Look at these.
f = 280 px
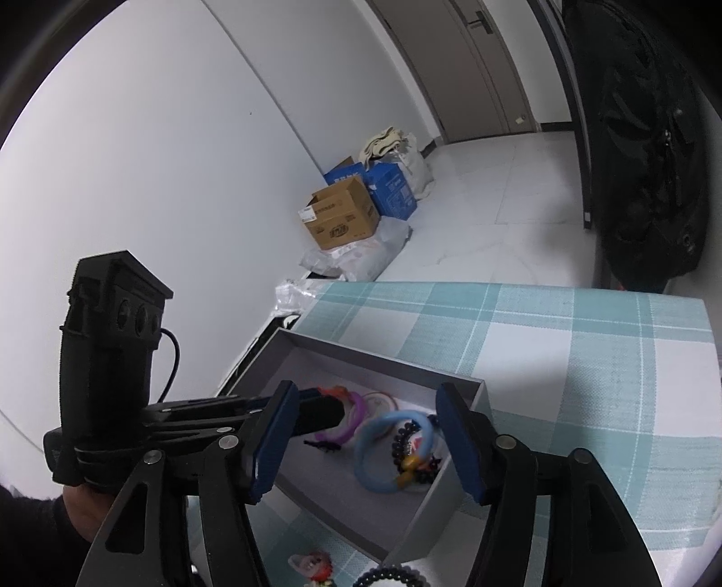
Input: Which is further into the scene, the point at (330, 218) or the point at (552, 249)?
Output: the point at (330, 218)
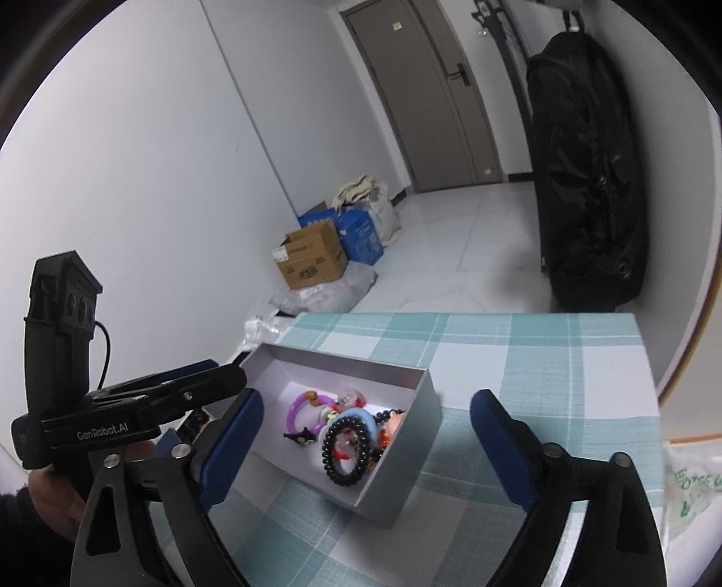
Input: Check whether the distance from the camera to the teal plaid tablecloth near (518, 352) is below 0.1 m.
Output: nope
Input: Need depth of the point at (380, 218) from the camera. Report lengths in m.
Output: approx. 1.510 m
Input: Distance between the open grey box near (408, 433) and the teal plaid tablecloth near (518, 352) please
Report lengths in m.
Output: approx. 0.138 m
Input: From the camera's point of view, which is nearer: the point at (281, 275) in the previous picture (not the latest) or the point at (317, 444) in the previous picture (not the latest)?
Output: the point at (317, 444) in the previous picture (not the latest)
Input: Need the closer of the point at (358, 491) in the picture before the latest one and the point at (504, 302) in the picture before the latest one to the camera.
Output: the point at (358, 491) in the picture before the latest one
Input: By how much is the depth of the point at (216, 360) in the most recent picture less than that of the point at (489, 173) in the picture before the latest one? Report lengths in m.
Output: 0.330 m
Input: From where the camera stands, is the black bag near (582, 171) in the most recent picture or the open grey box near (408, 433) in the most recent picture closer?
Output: the open grey box
